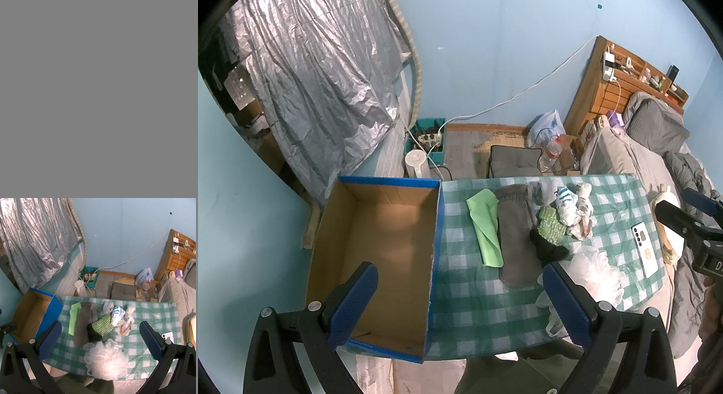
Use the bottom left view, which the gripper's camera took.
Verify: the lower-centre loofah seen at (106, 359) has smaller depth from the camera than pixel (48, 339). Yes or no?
No

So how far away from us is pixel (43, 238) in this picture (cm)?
48.8 centimetres

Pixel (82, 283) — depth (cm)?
116.1 centimetres

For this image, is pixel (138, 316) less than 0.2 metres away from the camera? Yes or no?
No

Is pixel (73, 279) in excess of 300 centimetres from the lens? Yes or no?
No

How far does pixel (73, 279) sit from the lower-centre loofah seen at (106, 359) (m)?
1.171 metres

